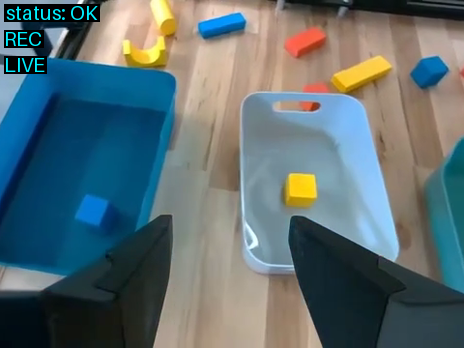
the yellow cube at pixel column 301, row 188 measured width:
36 millimetres
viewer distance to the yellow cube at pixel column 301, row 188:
356 millimetres
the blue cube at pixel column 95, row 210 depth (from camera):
340 millimetres
